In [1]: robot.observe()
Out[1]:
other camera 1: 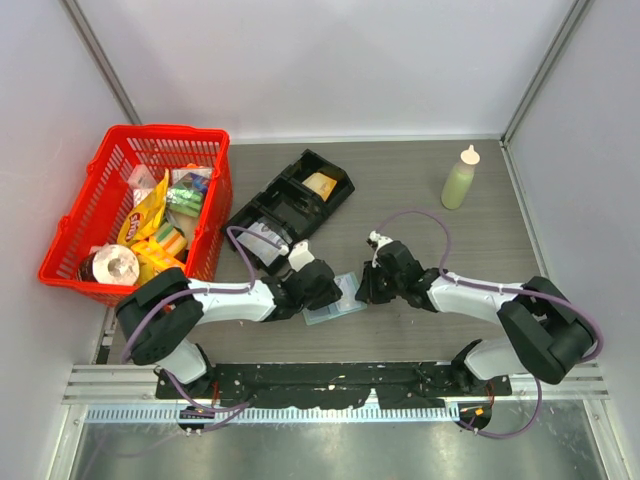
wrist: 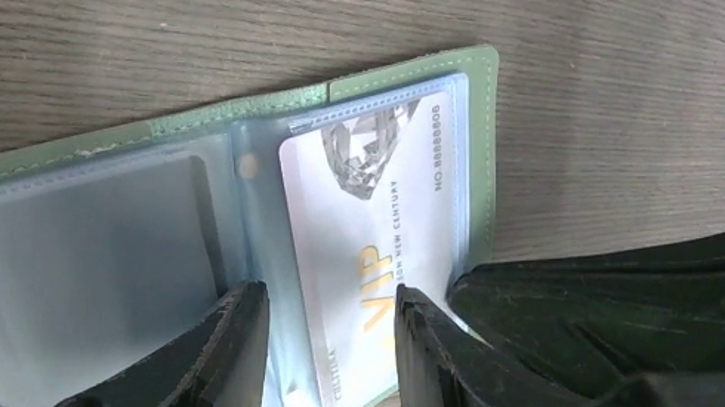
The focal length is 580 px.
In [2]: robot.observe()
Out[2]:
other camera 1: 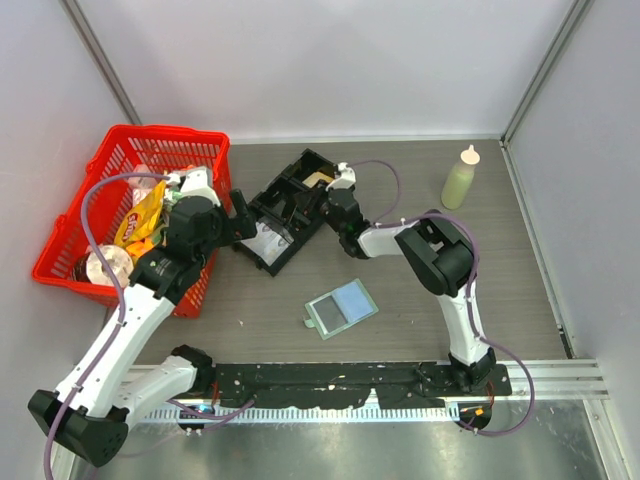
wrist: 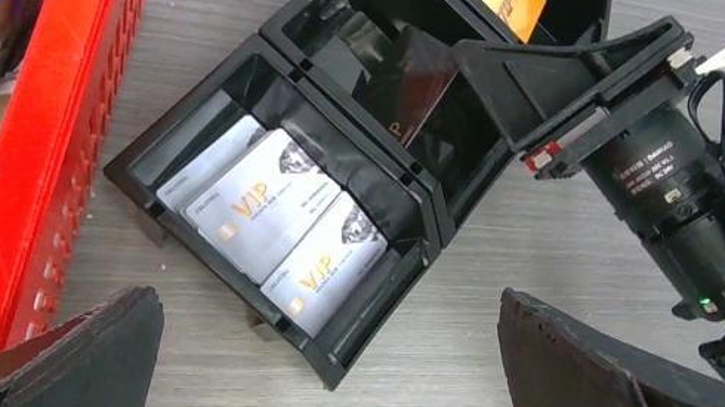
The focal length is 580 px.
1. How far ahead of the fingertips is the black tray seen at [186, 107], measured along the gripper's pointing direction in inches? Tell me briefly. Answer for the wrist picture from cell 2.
About 6.9 in, forward only.
